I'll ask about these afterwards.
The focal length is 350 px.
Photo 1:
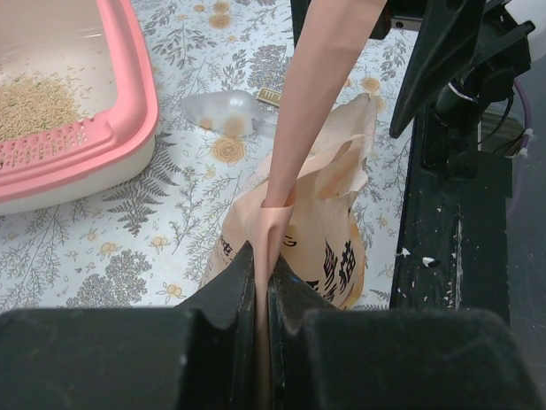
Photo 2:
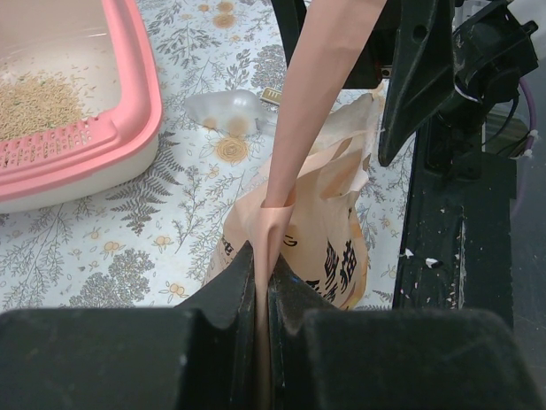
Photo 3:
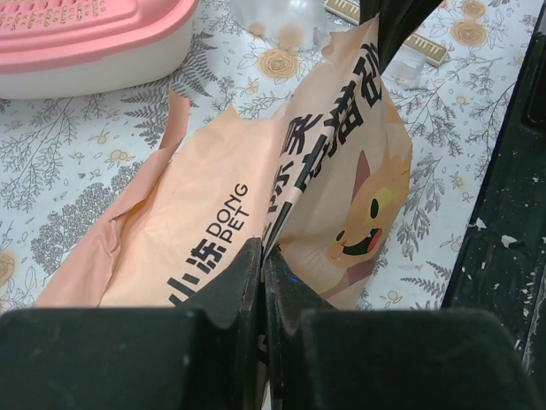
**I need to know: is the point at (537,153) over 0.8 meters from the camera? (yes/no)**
no

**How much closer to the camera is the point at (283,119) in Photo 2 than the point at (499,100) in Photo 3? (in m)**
0.274

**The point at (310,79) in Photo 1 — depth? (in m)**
0.084

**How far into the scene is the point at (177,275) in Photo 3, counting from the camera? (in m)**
0.149

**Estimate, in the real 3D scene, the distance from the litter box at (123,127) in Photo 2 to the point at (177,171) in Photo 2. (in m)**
0.103

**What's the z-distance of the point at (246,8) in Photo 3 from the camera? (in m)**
0.410

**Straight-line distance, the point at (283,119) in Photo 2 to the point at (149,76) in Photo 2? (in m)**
0.379

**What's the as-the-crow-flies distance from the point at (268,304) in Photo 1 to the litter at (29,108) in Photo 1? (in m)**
0.539

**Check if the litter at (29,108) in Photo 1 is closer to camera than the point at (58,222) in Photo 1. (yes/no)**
no

